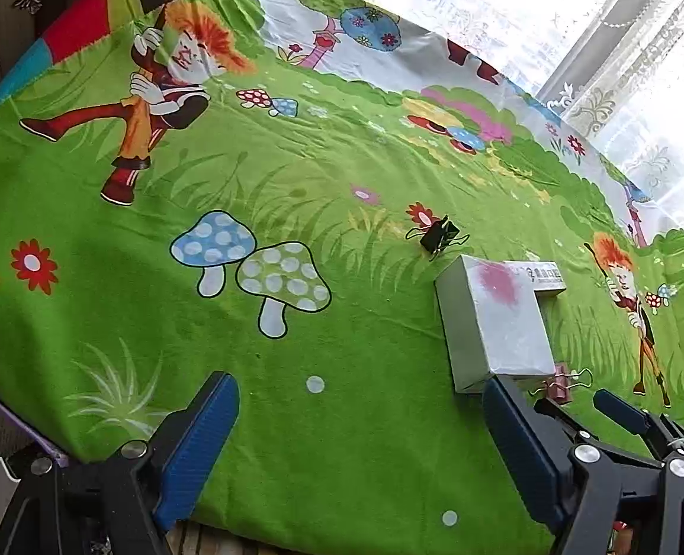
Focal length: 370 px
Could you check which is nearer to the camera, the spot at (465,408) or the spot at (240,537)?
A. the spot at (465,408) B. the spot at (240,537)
B.
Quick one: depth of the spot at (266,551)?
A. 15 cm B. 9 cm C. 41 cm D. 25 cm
A.
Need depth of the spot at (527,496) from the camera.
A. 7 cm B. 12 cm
A.
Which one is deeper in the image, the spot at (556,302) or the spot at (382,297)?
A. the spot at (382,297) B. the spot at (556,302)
B.
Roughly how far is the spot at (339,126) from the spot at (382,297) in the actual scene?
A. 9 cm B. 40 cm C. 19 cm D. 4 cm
C.
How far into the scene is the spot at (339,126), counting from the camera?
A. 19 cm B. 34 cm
B.
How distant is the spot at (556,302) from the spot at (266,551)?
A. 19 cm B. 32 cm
B.
